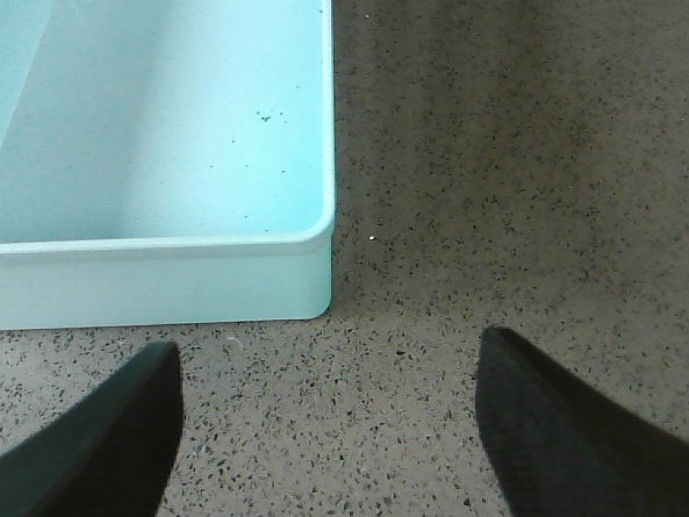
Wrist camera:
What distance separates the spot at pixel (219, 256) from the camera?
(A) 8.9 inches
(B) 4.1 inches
(A)
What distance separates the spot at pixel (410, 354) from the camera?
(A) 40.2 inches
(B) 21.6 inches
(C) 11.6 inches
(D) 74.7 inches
(C)
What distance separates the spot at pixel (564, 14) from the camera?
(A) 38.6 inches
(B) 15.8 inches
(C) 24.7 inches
(B)
